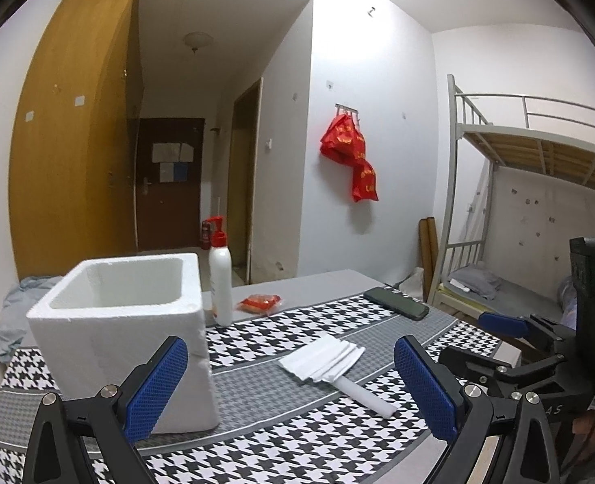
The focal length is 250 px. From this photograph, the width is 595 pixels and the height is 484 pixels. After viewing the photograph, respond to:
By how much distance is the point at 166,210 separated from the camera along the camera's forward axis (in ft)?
11.24

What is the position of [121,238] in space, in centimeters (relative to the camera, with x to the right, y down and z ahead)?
(-172.8, -7.7, 202.5)

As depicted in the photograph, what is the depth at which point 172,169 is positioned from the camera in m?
3.35

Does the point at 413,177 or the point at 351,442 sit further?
the point at 413,177

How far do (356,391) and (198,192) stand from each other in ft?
12.61

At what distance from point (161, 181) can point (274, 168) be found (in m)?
2.39

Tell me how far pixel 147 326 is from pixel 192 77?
385.7cm

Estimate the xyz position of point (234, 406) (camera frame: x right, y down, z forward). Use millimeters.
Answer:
(-77, 200, 253)

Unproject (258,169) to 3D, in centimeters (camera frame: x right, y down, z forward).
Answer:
(-33.1, -62.9, 209.3)

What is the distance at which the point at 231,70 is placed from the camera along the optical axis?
106.50 inches

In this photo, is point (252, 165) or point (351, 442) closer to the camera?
point (351, 442)

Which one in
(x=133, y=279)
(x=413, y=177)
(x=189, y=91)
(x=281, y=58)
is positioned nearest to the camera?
(x=133, y=279)

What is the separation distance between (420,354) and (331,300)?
1.644 feet

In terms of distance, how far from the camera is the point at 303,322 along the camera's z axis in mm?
471

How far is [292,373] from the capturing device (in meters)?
0.33

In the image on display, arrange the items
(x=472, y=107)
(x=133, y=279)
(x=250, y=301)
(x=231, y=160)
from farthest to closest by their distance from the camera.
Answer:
(x=231, y=160), (x=472, y=107), (x=250, y=301), (x=133, y=279)

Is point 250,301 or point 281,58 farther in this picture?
point 281,58

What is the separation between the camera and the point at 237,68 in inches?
101.83

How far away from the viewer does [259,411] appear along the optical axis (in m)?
0.25

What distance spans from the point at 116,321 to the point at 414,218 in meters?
2.41

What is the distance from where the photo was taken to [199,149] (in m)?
3.47

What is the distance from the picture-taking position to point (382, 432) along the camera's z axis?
0.713ft

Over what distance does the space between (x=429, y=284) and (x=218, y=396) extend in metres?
2.41
